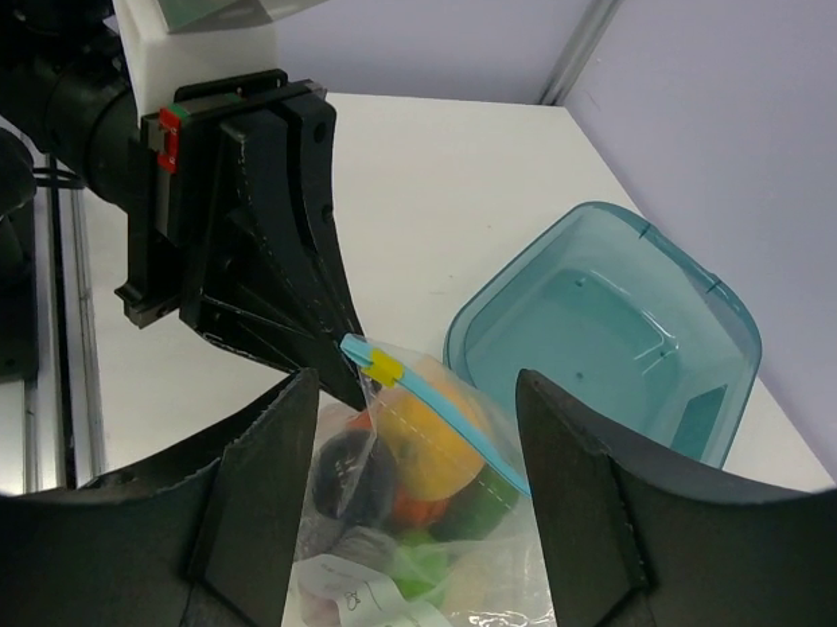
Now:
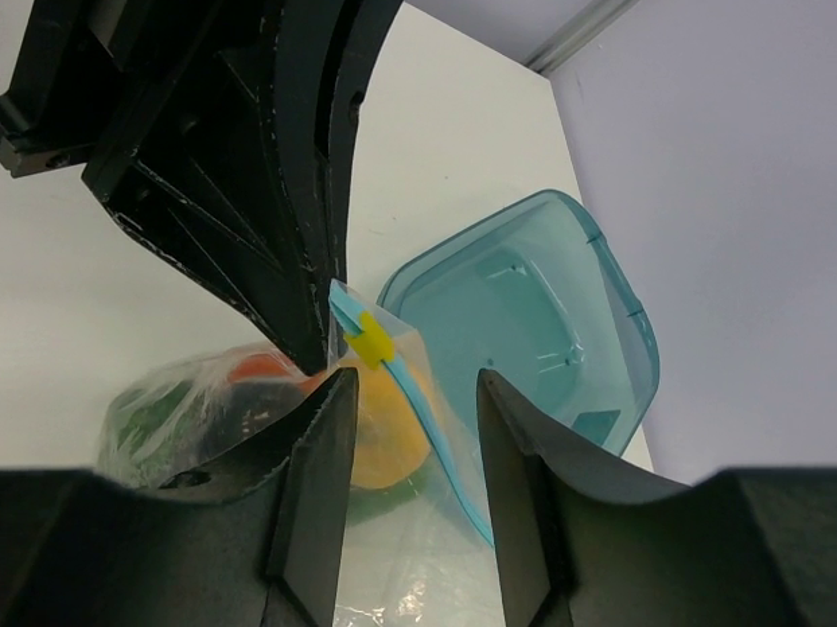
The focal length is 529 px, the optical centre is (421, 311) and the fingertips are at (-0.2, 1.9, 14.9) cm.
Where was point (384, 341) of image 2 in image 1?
[392, 364]
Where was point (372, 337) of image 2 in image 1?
[381, 364]
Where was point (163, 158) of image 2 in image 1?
[219, 288]
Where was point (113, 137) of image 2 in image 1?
[188, 286]
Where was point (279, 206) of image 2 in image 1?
[292, 295]
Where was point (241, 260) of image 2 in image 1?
[290, 341]
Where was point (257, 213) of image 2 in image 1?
[287, 300]
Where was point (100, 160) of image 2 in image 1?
[185, 303]
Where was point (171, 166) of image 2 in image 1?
[226, 292]
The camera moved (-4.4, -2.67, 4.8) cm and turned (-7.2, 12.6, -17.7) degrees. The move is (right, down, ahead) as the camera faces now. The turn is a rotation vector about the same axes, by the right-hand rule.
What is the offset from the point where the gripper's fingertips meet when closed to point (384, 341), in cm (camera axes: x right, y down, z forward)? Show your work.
In image 1: (392, 364)
Lens distortion: small
Without the rotation = (392, 364) rotated by (7.2, -12.6, 17.7) degrees = (269, 269)
Shift in x = 269 − 384 = -115 px
Pixels from centre = 269 − 421 = -152 px
Depth = (focal length × move right − pixels from centre × move ahead) / shift = (529 × (-4.4) − (-152) × 4.8) / (-115) = (-2327.6 − (-729.6)) / (-115) = -1598 / (-115) = 13.9 cm
Right of the camera = (x − centre x) × depth / focal length = (384 − 421) × 13.9 / 529 = -1.0 cm
Down from the camera = (y − centre y) × depth / focal length = (341 − 311) × 13.9 / 529 = 0.8 cm
From the fingertips = (right, down, depth) − fingertips = (-1.0, 0.8, 13.9) − (-0.2, 1.9, 14.9) = (-0.8, -1.1, -1.0) cm
Between the fingers? maybe
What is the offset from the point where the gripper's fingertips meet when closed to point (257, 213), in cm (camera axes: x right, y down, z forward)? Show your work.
In image 1: (287, 300)
Lens distortion: small
Without the rotation = (287, 300) rotated by (7.2, -12.6, 17.7) degrees = (174, 166)
Shift in x = 174 − 257 = -83 px
Pixels from centre = 174 − 421 = -247 px
Depth = (focal length × move right − pixels from centre × move ahead) / shift = (529 × (-4.4) − (-247) × 4.8) / (-83) = (-2327.6 − (-1185.6)) / (-83) = -1142 / (-83) = 13.8 cm
Right of the camera = (x − centre x) × depth / focal length = (257 − 421) × 13.8 / 529 = -4.3 cm
Down from the camera = (y − centre y) × depth / focal length = (213 − 311) × 13.8 / 529 = -2.6 cm
From the fingertips = (right, down, depth) − fingertips = (-4.3, -2.6, 13.8) − (-0.2, 1.9, 14.9) = (-4.1, -4.5, -1.1) cm
Between the fingers? no
